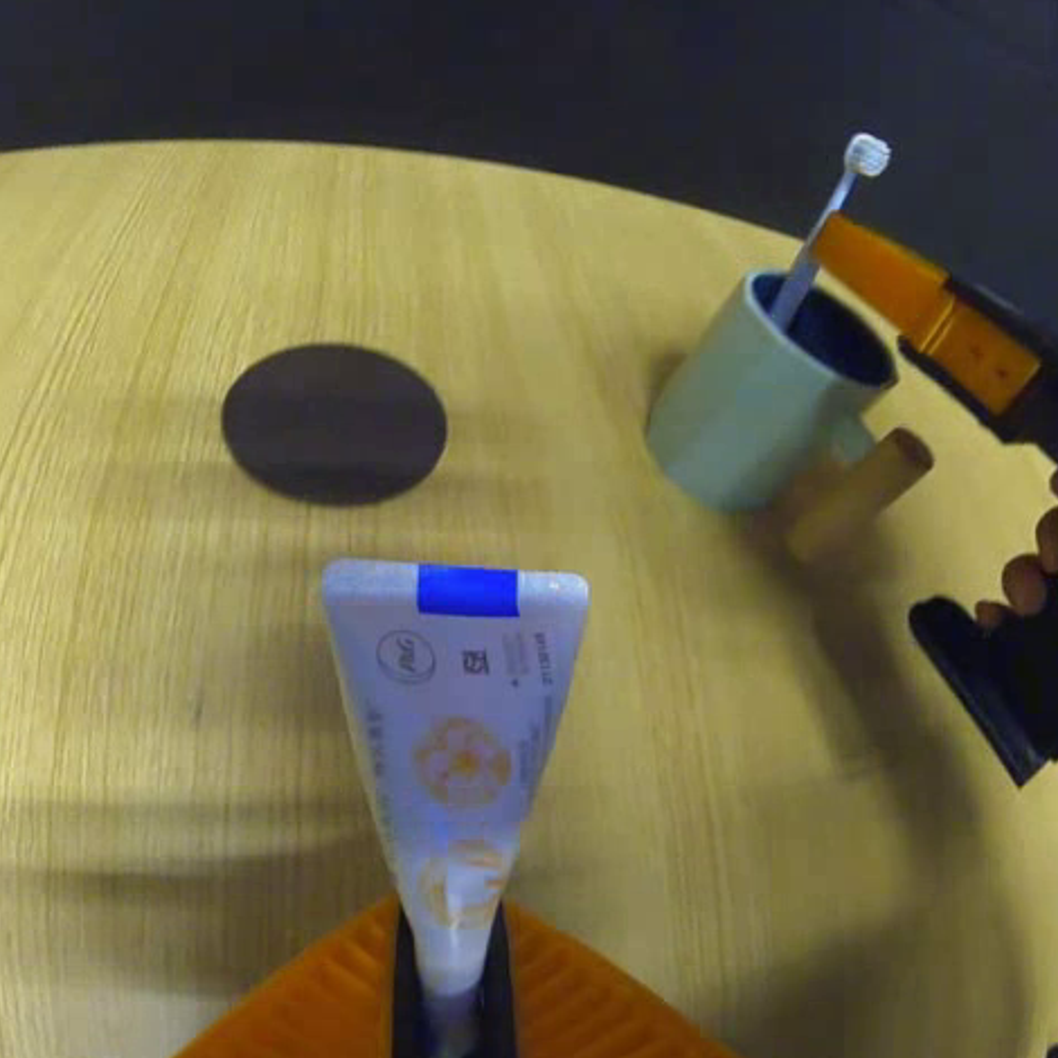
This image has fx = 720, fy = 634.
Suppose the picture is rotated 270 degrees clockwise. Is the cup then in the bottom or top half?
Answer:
top
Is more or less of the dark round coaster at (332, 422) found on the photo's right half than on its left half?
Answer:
less
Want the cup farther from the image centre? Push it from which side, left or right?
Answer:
left
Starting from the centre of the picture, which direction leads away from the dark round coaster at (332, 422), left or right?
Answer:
right
